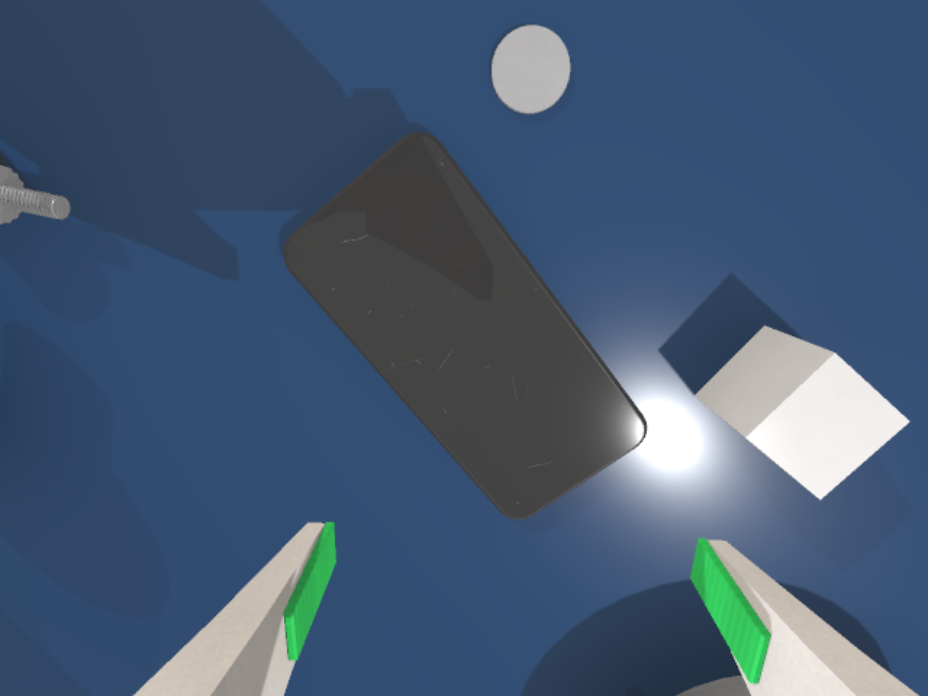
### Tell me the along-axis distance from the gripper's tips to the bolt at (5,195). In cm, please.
7.4 cm

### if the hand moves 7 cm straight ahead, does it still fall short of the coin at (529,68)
yes

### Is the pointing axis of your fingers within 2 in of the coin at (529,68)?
no

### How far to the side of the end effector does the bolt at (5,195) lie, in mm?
left: 162 mm

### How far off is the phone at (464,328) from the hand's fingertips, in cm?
8.8 cm

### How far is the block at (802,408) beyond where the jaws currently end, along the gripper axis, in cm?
5.7 cm

